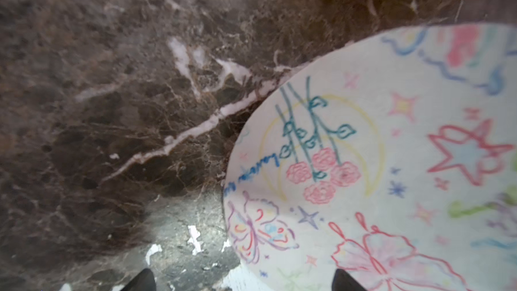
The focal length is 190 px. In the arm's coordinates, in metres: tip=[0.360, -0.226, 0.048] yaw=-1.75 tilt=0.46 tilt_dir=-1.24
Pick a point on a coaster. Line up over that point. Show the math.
Coaster: pixel (376, 176)
Where the gripper would land: (221, 236)
Offset right in the picture ≈ 0.060 m
Offset up in the picture ≈ 0.046 m
Picture right, in the arm's axes = (cos(yaw), sin(yaw)) = (cos(-1.75), sin(-1.75)) = (-0.178, -0.984)
Picture up, in the arm's axes = (-sin(yaw), cos(yaw)) = (0.984, -0.178)
Move = offset right × picture right + offset up × picture up = 0.060 × (-0.178, -0.984) + 0.046 × (0.984, -0.178) = (0.035, -0.067) m
Target = tip + move = (0.360, -0.226) + (0.035, -0.067) = (0.395, -0.293) m
Length of the move = √(0.035² + (-0.067)²) = 0.076 m
Lined up before the move (within 0.02 m)? 0.076 ≥ 0.02, so no
